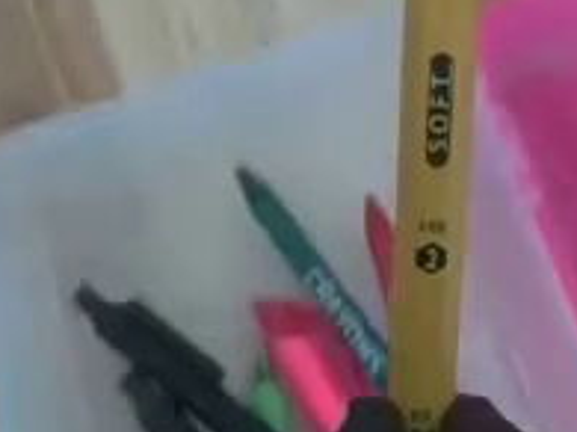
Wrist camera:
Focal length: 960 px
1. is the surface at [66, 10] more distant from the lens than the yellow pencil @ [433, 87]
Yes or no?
Yes
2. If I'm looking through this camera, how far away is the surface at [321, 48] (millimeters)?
239 mm
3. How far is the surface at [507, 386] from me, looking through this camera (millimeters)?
236 mm
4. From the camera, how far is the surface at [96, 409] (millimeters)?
245 mm
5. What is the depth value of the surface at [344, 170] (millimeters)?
262 mm
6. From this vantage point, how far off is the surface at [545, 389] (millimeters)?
226 mm
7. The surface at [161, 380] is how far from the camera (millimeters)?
227 mm
